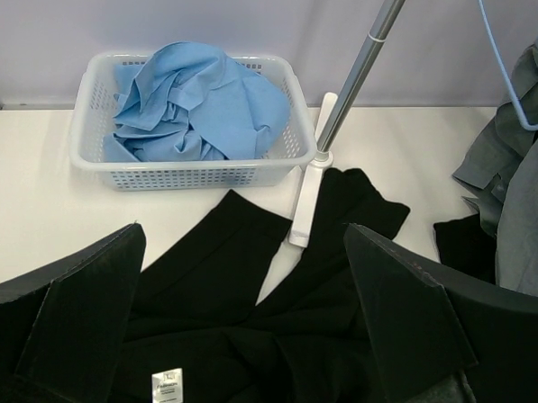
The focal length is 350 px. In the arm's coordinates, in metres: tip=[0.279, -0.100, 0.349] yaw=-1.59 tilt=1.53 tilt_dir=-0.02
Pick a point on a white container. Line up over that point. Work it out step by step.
White container: pixel (292, 150)
Where the gripper would land: (217, 373)
Gap right in the picture ≈ 0.100 m
Gap up in the picture ≈ 0.332 m
Picture right, in the arm's axes = (cos(yaw), sin(yaw)) = (cos(-1.59), sin(-1.59)) = (-0.019, -1.000)
Picture up, in the arm's axes = (-sin(yaw), cos(yaw)) = (1.000, -0.019)
Move = gap right × picture right + gap up × picture up = 0.100 × (-0.019, -1.000) + 0.332 × (1.000, -0.019) = (0.330, -0.106) m
Goal = tip + move = (0.279, -0.100) + (0.330, -0.106) = (0.609, -0.206) m
Distance to move = √(0.330² + (-0.106)²) = 0.347 m
Lined up to begin with (within 0.02 m)? 0.347 ≥ 0.02, so no
